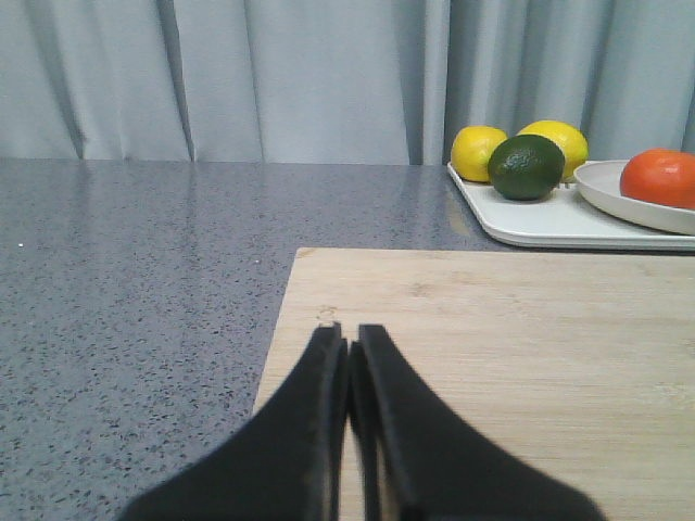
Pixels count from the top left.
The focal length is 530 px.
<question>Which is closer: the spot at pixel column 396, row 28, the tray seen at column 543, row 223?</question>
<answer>tray seen at column 543, row 223</answer>
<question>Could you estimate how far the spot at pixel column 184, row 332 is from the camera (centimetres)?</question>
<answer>30</answer>
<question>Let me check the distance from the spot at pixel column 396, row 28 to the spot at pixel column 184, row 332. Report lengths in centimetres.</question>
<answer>48</answer>
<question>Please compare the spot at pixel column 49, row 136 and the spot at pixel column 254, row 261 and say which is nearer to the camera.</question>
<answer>spot at pixel column 254, row 261</answer>
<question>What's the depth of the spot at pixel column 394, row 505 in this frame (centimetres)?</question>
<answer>6</answer>
